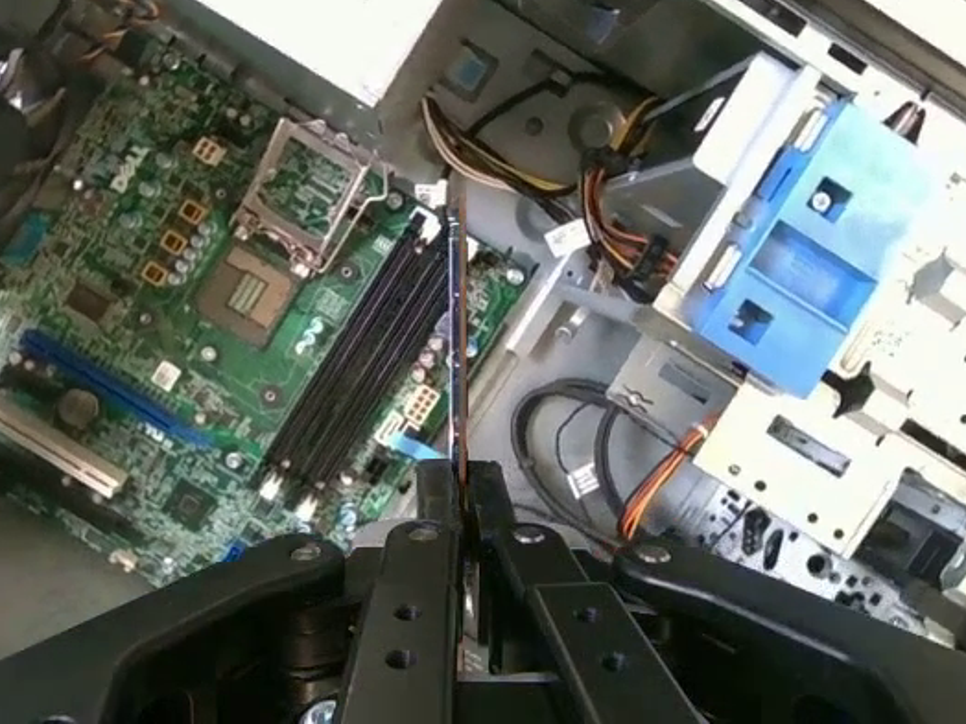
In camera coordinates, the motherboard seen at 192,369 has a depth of 375mm.
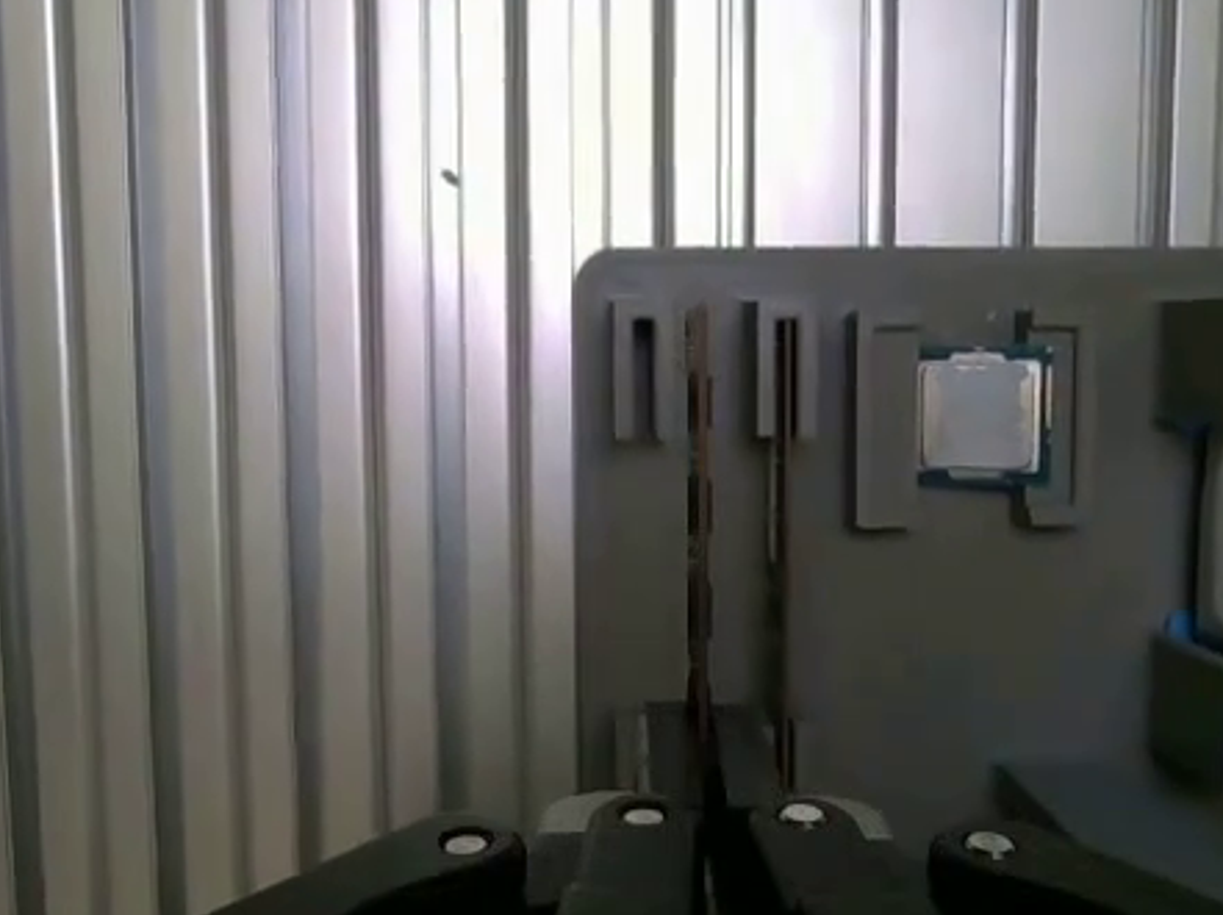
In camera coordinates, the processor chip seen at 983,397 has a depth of 288mm.
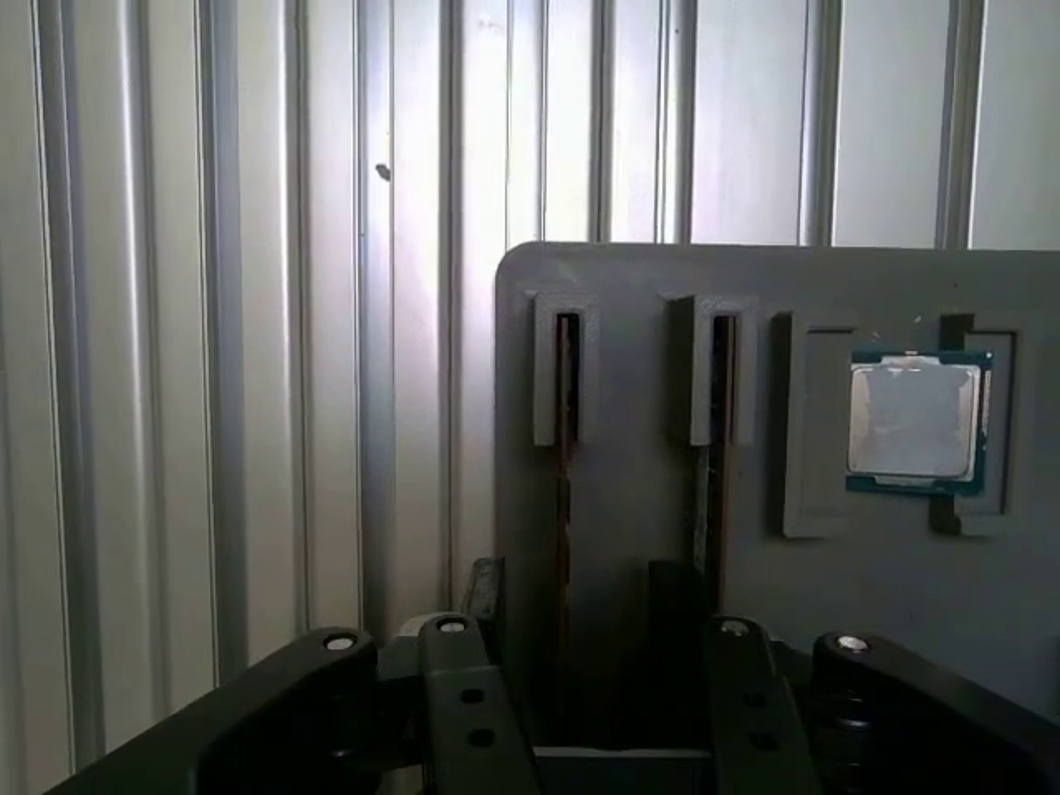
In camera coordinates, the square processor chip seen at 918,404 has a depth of 166mm.
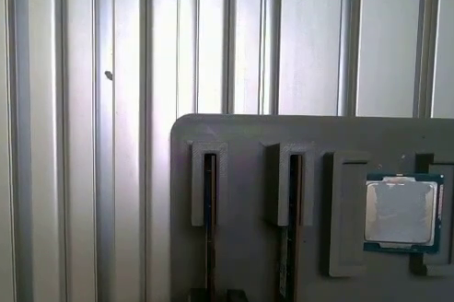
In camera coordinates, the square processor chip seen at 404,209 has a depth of 168mm.
